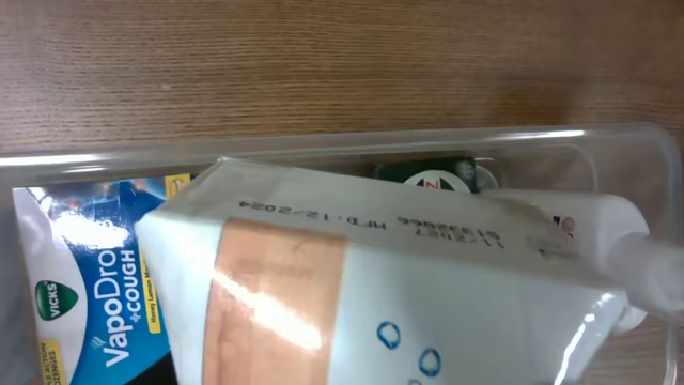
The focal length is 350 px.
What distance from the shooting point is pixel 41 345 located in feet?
0.539

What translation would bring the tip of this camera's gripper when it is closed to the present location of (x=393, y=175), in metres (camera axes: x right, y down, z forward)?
(0.029, -0.043, 0.098)

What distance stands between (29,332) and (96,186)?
79 mm

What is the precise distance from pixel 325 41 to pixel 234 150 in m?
0.087

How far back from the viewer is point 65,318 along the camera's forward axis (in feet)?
0.537

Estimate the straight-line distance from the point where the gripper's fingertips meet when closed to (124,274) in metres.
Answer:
0.128

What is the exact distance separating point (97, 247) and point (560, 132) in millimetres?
293

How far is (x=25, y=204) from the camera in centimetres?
16.0

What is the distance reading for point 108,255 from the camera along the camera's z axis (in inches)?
6.53

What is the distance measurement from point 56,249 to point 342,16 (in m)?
0.198

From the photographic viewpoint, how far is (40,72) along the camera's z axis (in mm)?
186

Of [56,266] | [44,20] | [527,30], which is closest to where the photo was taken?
[56,266]

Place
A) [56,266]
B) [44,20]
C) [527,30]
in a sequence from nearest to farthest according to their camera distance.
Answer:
1. [56,266]
2. [44,20]
3. [527,30]

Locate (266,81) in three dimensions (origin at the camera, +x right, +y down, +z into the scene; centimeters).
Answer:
(-4.6, -6.7, 20.7)

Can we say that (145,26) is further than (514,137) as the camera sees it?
No

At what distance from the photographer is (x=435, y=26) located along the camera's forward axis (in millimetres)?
225

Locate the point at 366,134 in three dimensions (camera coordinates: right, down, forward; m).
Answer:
(0.014, -0.037, 0.219)

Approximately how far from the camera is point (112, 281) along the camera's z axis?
0.166 m

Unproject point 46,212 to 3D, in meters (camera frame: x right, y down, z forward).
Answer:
(-0.139, 0.009, 0.161)

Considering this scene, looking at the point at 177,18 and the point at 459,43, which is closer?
the point at 177,18

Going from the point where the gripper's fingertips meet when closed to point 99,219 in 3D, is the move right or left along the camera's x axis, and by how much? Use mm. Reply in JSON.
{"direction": "left", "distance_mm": 116}

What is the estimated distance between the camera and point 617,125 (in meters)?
0.256

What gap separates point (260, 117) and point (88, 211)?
10.0 centimetres

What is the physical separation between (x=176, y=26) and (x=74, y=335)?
0.170 meters

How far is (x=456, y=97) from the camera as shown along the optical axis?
9.06 inches

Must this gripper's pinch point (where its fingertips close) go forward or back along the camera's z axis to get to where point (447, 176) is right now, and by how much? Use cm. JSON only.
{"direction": "forward", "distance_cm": 10.4}

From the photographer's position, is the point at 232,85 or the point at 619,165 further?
the point at 619,165
